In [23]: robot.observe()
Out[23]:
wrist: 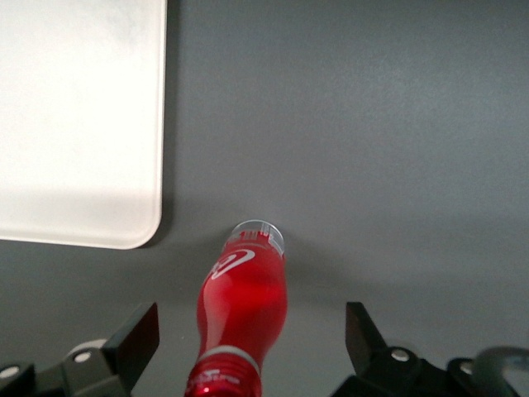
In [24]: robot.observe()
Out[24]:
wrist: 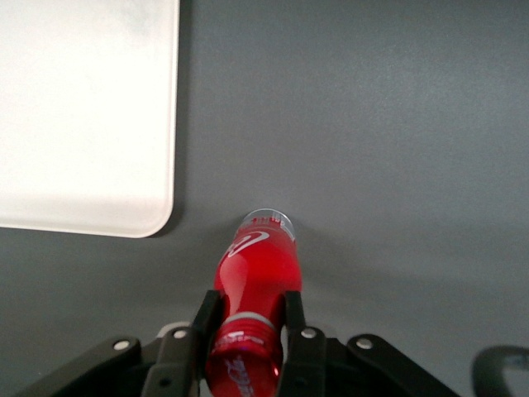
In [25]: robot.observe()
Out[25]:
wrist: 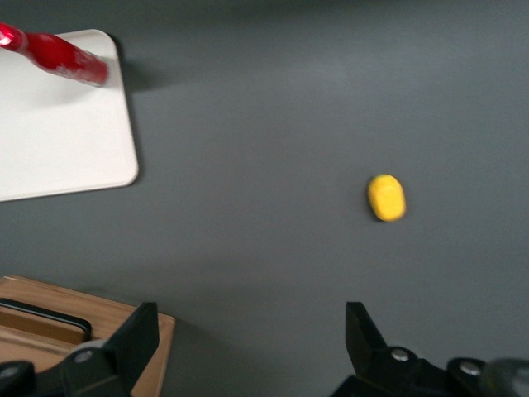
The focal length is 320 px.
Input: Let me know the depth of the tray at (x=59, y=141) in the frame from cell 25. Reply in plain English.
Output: 0.568 meters.
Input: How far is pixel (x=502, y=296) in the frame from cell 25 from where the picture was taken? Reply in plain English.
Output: It's about 0.595 meters away.
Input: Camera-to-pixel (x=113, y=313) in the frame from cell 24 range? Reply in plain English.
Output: The depth is 0.301 meters.
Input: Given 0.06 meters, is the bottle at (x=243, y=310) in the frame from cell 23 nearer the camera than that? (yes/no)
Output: no
